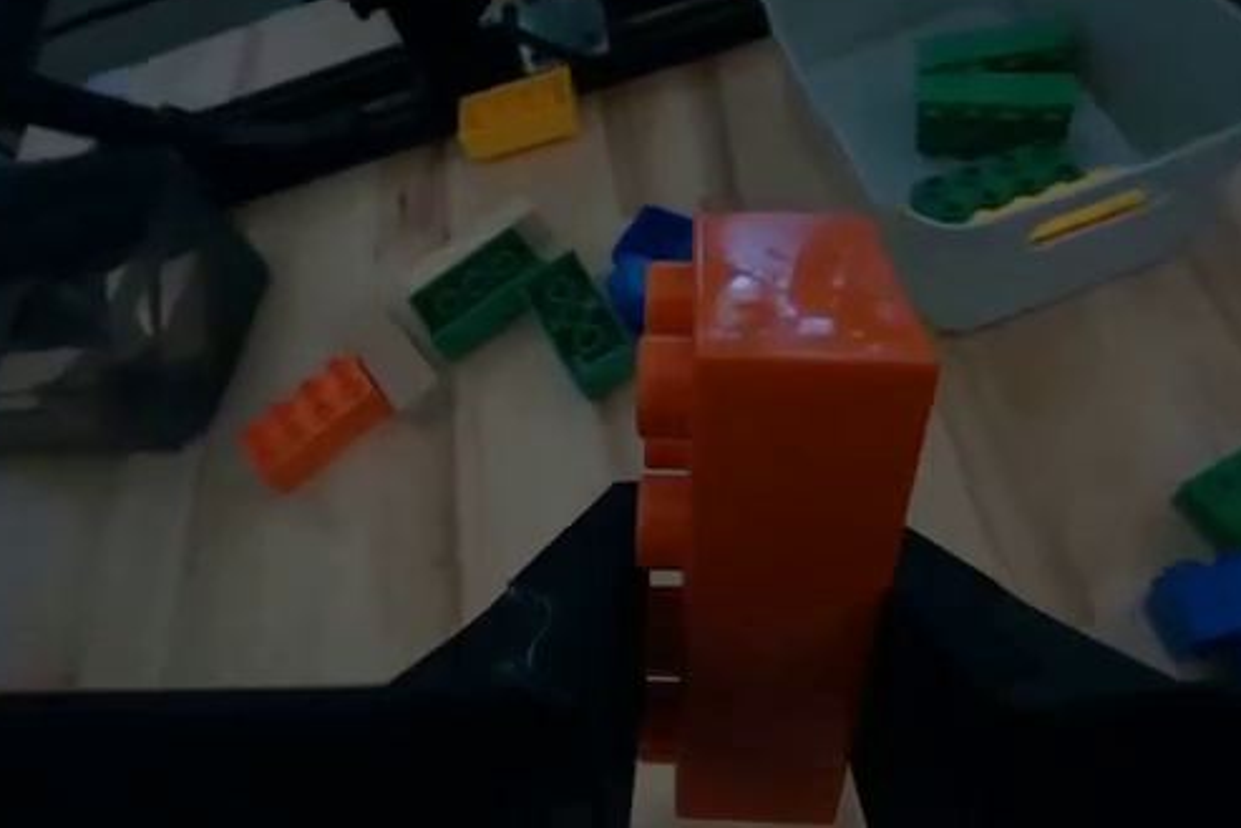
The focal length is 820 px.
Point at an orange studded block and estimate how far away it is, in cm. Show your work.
Pixel: (784, 489)
Edge pixels: (638, 518), (902, 518)
Size in the image = 902 - 638 = 264 px
Physical size ≈ 2.4 cm
Distance from the camera = focal length · physical size / size in the image = 820 · 2.4 / 264 = 7.5 cm
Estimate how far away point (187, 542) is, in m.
0.385
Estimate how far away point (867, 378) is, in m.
0.065
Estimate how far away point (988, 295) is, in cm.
31.9
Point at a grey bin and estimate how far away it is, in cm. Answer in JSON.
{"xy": [1030, 109], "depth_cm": 34.6}
